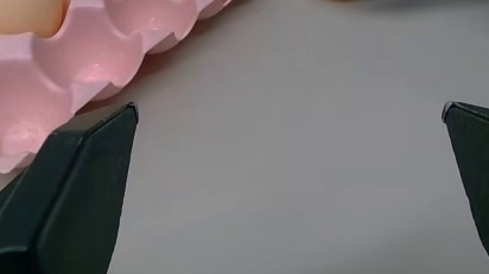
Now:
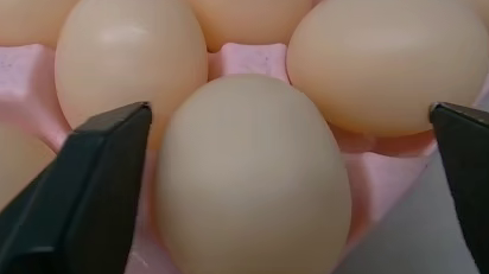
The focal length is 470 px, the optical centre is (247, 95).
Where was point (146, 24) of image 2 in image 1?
out of view
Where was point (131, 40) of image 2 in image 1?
out of view
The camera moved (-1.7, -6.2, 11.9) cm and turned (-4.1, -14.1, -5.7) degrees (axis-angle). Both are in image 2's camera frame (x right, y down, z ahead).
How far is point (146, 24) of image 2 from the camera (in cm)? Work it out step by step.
Match in image 1: out of view, so can't triangulate
Depth by eye ≈ 10.8 cm
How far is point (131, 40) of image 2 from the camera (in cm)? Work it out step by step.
Match in image 1: out of view, so can't triangulate
Depth by eye ≈ 10.6 cm
